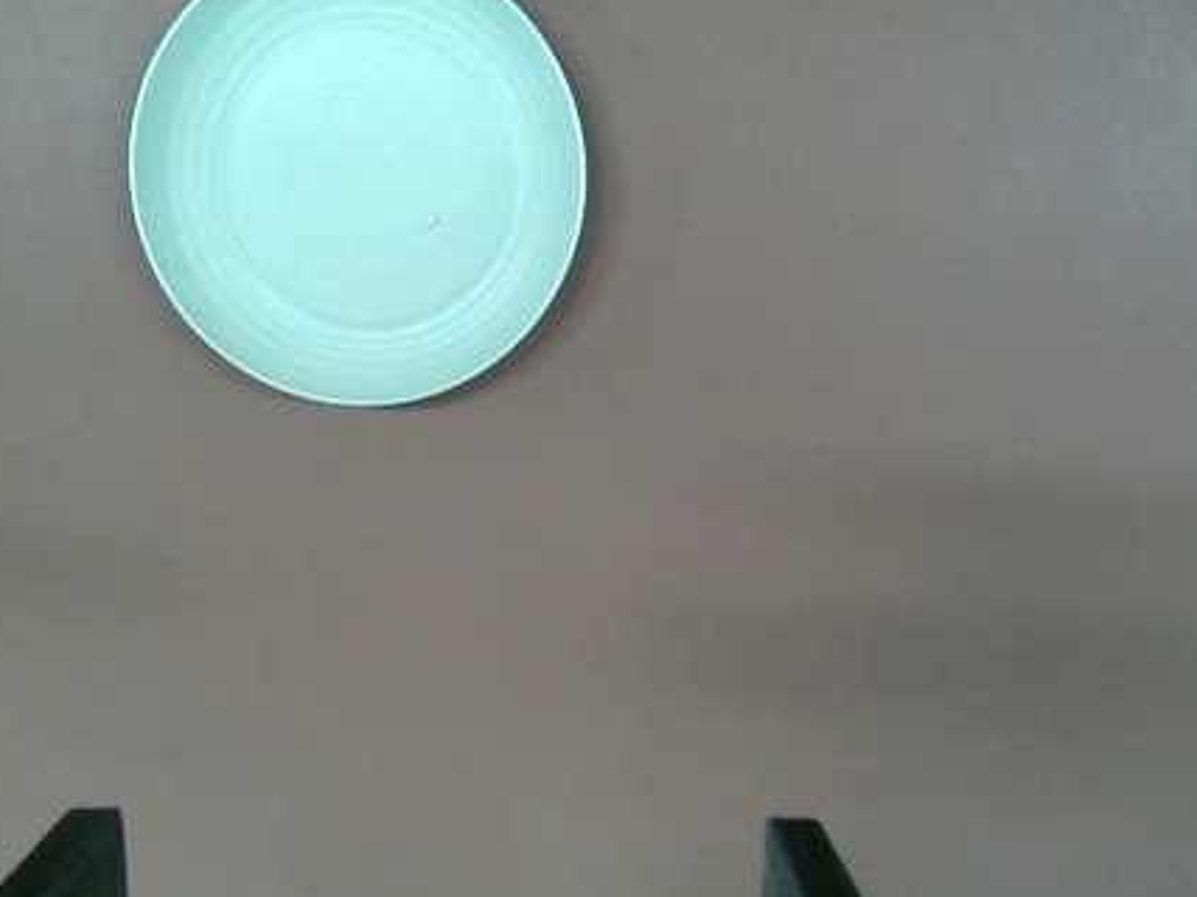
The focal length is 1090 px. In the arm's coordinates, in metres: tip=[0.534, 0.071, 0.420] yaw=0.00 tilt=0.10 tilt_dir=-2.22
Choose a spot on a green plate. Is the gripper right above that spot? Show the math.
Green plate: at (360, 155)
Going straight down, the gripper lands at: (546, 397)
Gap right in the picture ≈ -0.094 m
Gap up in the picture ≈ 0.126 m
Picture right, in the arm's axes = (cos(yaw), sin(yaw)) = (cos(0.00), sin(0.00)) = (1.000, 0.000)
Picture up, in the arm's axes = (-sin(yaw), cos(yaw)) = (0.000, 1.000)
Move = gap right * picture right + gap up * picture up = -0.094 * (1.000, 0.000) + 0.126 * (0.000, 1.000) = (-0.094, 0.126) m
Target = tip + move = (0.534, 0.071) + (-0.094, 0.126) = (0.440, 0.197) m
Length of the move = sqrt((-0.094)^2 + 0.126^2) = 0.157 m
Lined up (within 0.02 m)? 0.157 >= 0.02, so no
